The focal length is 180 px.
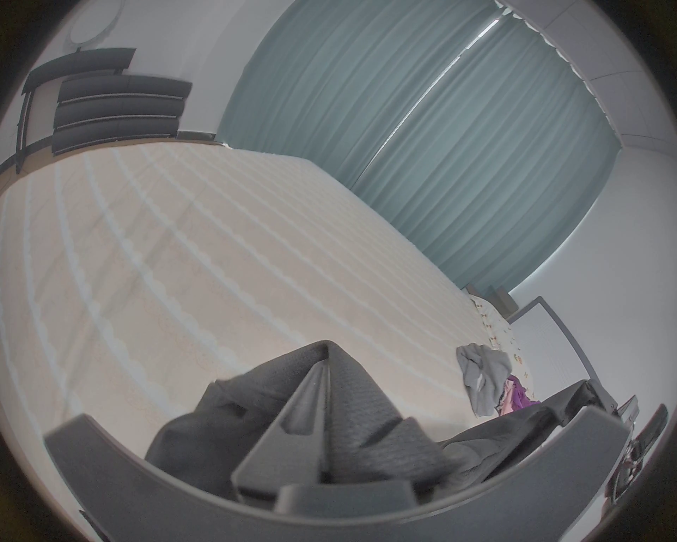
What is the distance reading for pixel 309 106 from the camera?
3.855 ft

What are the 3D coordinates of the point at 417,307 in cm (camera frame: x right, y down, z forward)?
(23.8, 10.9, 51.7)

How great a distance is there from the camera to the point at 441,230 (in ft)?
4.347

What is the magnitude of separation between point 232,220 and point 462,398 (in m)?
0.649

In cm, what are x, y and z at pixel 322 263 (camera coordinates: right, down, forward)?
(-3.3, -1.6, 38.2)

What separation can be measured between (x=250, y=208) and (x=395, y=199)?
4.059ft

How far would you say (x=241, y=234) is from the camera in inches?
11.70

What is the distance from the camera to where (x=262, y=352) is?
19.2 centimetres

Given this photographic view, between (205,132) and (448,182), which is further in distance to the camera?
(205,132)

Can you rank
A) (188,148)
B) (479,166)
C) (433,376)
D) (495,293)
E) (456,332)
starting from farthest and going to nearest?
(495,293), (479,166), (456,332), (188,148), (433,376)

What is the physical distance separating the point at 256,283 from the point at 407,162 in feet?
4.570

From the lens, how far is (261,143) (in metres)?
1.445

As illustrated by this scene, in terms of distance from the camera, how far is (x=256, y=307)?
0.227 metres

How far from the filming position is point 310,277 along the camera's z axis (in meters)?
0.330

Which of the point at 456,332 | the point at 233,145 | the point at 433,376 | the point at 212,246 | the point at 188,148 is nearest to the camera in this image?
the point at 212,246

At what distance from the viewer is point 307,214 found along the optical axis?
0.502 m

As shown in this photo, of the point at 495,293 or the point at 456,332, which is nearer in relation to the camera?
the point at 456,332

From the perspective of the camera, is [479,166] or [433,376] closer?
[433,376]

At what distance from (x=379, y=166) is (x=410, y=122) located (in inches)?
16.16

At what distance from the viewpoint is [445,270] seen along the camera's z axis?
1.459 metres

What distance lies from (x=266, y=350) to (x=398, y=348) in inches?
10.14

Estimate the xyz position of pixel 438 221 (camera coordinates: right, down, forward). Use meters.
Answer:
(0.794, -0.390, 1.301)

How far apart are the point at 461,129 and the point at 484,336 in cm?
137.3
